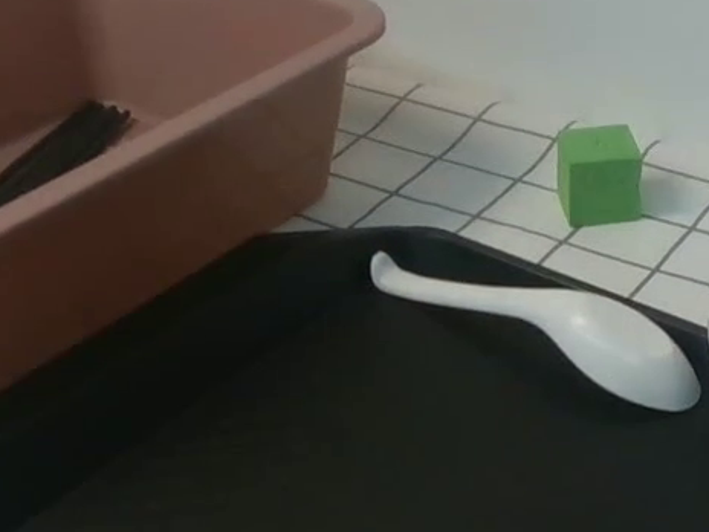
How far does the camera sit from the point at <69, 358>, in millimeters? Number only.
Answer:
571
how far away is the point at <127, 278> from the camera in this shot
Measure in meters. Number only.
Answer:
0.587
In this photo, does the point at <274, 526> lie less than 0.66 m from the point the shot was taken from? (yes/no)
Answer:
Yes
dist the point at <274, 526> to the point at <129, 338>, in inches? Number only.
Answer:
4.5
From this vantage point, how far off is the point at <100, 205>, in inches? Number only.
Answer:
21.7
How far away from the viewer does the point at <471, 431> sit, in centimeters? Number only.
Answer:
53.4
